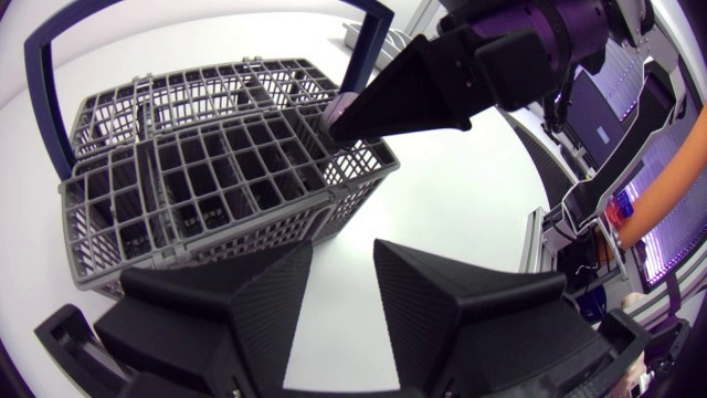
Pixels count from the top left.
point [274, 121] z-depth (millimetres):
157
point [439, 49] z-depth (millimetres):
90
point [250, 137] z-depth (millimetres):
143
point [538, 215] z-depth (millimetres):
411
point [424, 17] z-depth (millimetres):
820
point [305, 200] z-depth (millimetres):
131
